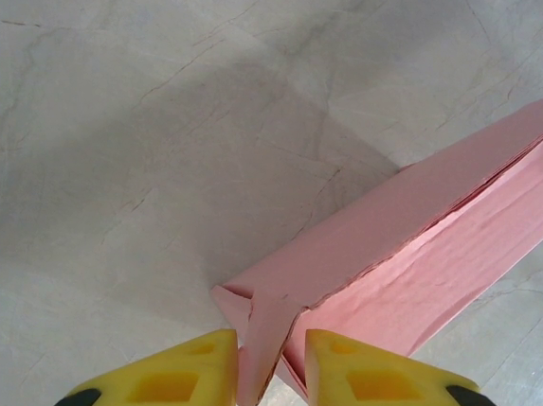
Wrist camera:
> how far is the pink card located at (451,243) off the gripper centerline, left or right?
To line the gripper up with the pink card located at (451,243), it needs to move 6.7 centimetres to the right.
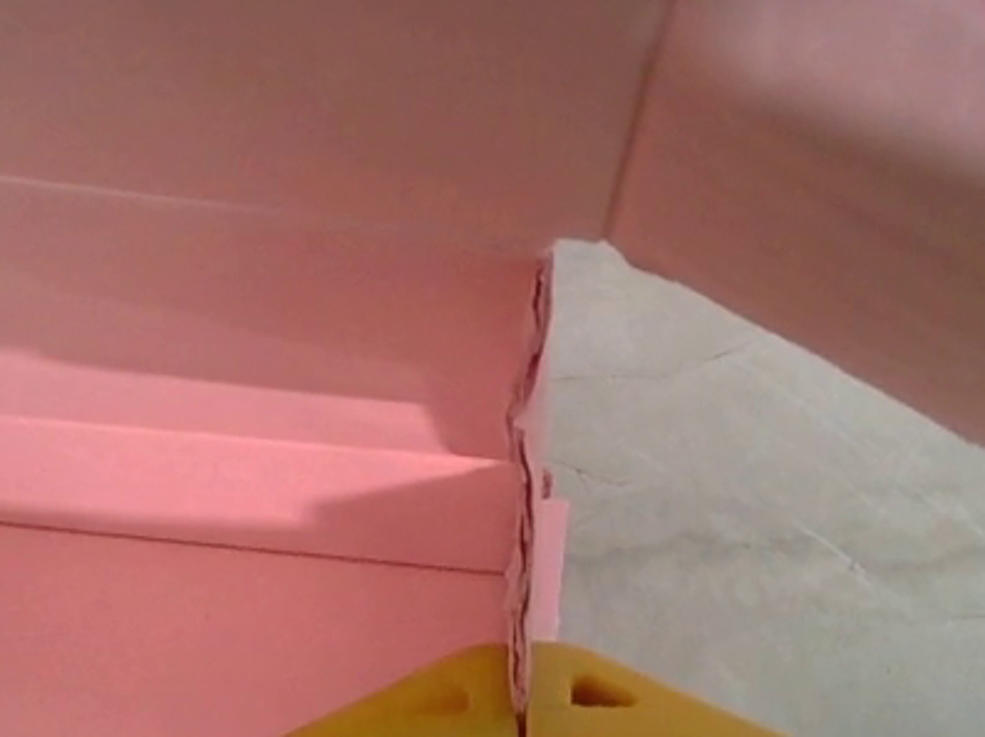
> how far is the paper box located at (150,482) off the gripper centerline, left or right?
To line the gripper up with the paper box located at (150,482), it needs to move 6.3 centimetres to the left.
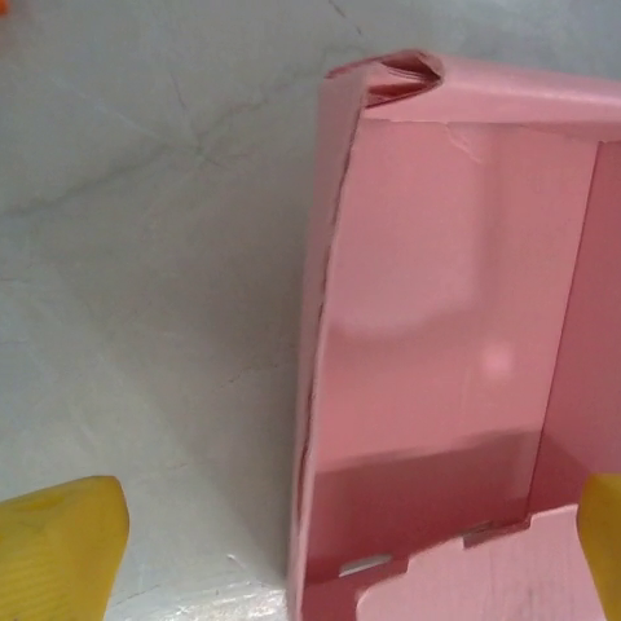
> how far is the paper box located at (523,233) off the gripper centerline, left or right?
To line the gripper up with the paper box located at (523,233), it needs to move 5.8 centimetres to the right.
